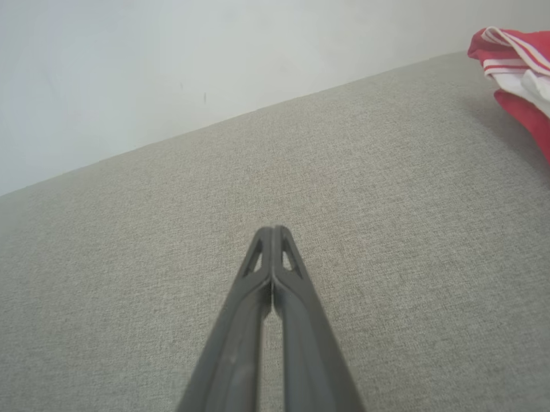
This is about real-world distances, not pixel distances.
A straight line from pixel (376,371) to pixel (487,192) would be 13.5cm long.
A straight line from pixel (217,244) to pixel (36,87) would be 61.0cm long.
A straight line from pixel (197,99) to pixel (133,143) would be 17.8cm long.
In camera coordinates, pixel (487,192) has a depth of 17.6cm.
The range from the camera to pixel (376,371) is 12.3cm.
